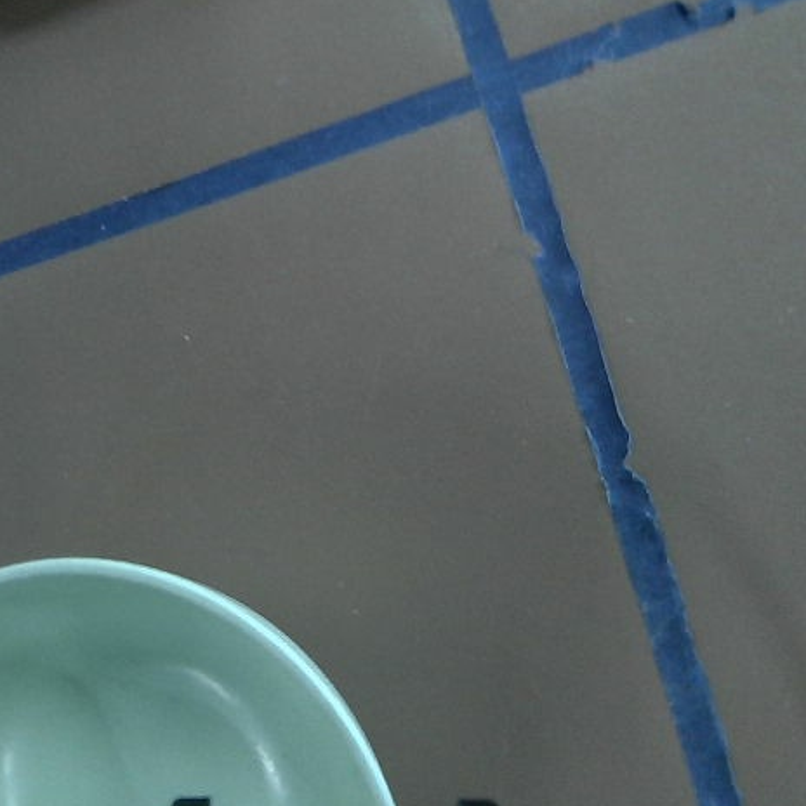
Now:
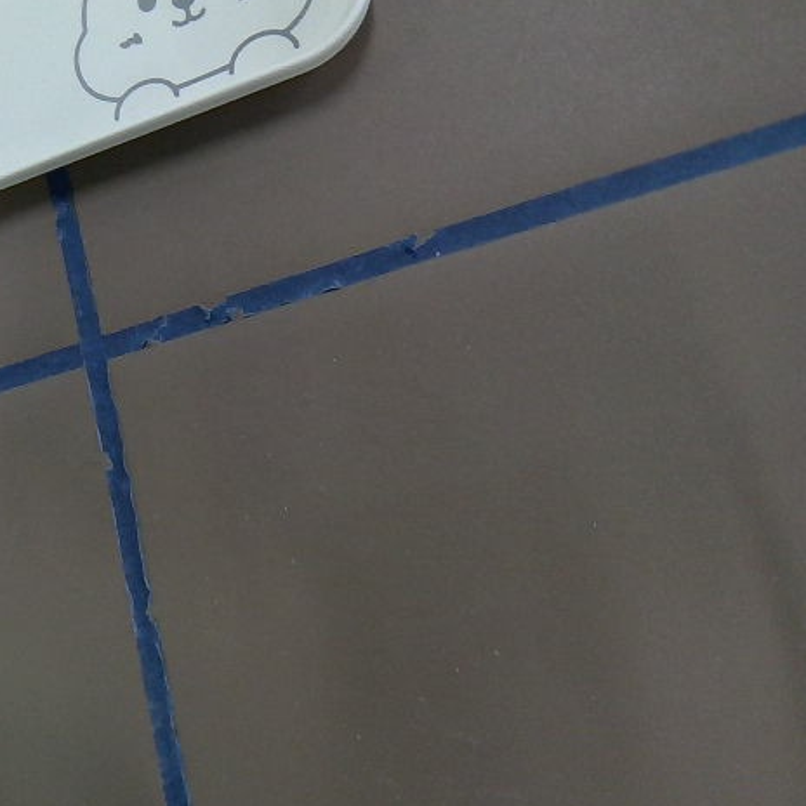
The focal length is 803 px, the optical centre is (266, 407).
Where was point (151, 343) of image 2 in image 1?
[596, 63]
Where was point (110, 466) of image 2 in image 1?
[539, 251]
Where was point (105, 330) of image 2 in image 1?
[513, 52]
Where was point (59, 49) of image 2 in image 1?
out of view
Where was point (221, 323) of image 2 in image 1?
[717, 24]
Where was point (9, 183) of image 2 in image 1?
out of view
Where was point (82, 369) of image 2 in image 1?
[479, 111]
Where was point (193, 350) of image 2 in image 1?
[672, 67]
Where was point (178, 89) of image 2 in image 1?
out of view
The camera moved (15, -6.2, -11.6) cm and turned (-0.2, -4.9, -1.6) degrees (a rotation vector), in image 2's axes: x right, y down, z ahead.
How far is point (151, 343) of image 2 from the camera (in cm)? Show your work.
In image 1: (596, 63)
Lens distortion: small
With the camera's turn undone = (596, 63) rotated by (0.2, 4.9, 1.6) degrees = (690, 56)
Disparity in x = 690 − 151 = 539 px
Pixels from centre = 690 − 266 = 424 px
Depth = (focal length × move right − pixels from centre × move ahead) ÷ disparity = (803 × 15 − 424 × (-11.6)) ÷ 539 = (12045 − (-4918.4)) ÷ 539 = 16963.4 ÷ 539 = 31.5 cm
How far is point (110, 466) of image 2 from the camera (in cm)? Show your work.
In image 1: (539, 251)
Lens distortion: small
With the camera's turn undone = (539, 251) rotated by (0.2, 4.9, 1.6) degrees = (623, 252)
Disparity in x = 623 − 110 = 513 px
Pixels from centre = 623 − 266 = 357 px
Depth = (focal length × move right − pixels from centre × move ahead) ÷ disparity = (803 × 15 − 357 × (-11.6)) ÷ 513 = (12045 − (-4141.2)) ÷ 513 = 16186.2 ÷ 513 = 31.6 cm
